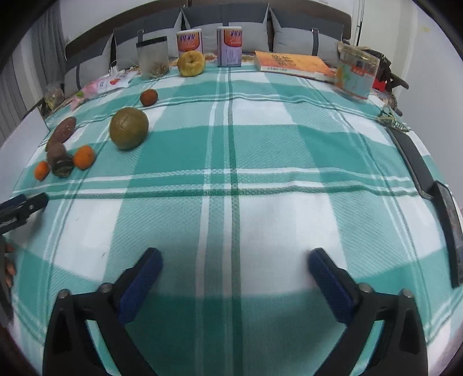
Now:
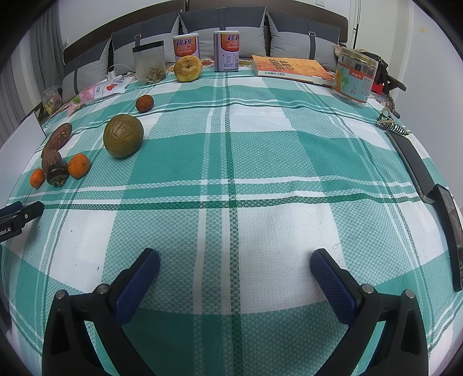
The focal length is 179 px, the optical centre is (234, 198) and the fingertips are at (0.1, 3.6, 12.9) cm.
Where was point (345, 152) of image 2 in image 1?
[345, 146]
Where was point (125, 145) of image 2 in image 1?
[130, 136]
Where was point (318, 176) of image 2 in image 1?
[317, 167]
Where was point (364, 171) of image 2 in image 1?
[363, 164]
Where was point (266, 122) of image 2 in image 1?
[267, 116]
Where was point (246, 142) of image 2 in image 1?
[248, 135]
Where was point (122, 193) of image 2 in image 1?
[128, 182]
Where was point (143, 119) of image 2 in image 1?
[147, 112]
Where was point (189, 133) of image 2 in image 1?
[192, 126]
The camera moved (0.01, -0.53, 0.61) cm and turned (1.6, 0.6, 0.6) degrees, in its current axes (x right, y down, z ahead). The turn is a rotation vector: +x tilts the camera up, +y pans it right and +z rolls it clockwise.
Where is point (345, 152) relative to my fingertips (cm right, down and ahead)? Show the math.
In image 1: (345, 146)
Lens distortion: too large to triangulate
Depth ≈ 17.5 cm
Right of the camera ≈ 13.1 cm
Down from the camera ≈ -5.4 cm
From the fingertips = (right, down, depth) − fingertips = (13.1, -5.4, 17.5) − (0.1, 3.6, 12.9) = (13.0, -9.0, 4.6) cm
Between the fingers? no
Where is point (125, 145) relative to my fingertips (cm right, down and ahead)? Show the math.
In image 1: (130, 136)
Lens distortion: too large to triangulate
Depth ≈ 15.5 cm
Right of the camera ≈ -11.4 cm
Down from the camera ≈ -5.6 cm
From the fingertips = (right, down, depth) − fingertips = (-11.4, -5.6, 15.5) − (0.1, 3.6, 12.9) = (-11.5, -9.2, 2.6) cm
Between the fingers? no
